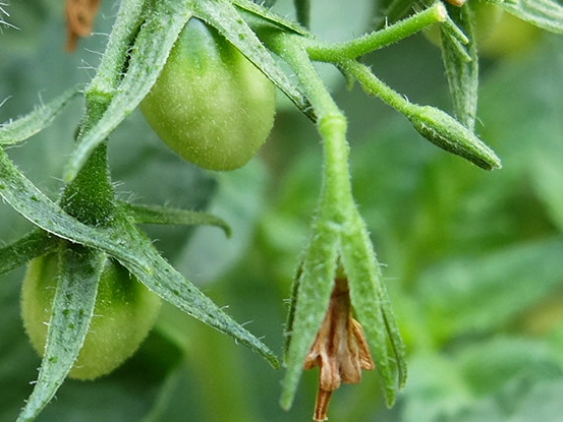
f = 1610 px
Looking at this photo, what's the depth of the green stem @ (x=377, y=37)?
It's about 0.133 meters away.
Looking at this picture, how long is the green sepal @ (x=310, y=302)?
Maybe 0.016 meters.
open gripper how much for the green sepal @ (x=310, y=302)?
The green sepal @ (x=310, y=302): about 0.003 meters.
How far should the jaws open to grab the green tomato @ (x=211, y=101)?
roughly 0.011 meters
